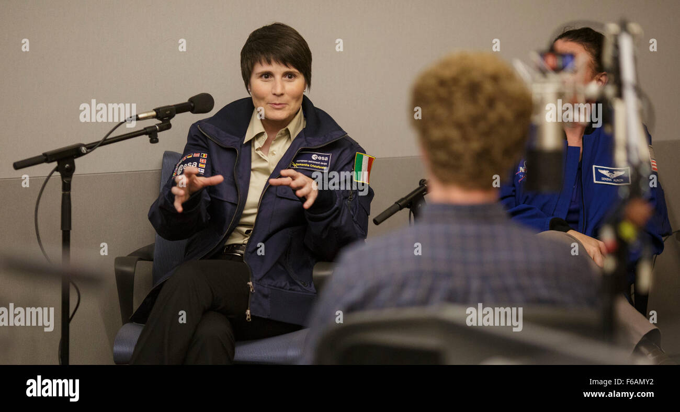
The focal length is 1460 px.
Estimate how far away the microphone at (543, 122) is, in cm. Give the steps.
Edge pixels: (543, 51), (543, 192)
Real size parallel to the image plane ≈ 28.3 cm
Apparent size = 192 - 51 = 141 px
Distance from the camera = focal length × real size / apparent size = 1460 × 28.3 / 141 = 293.0 cm
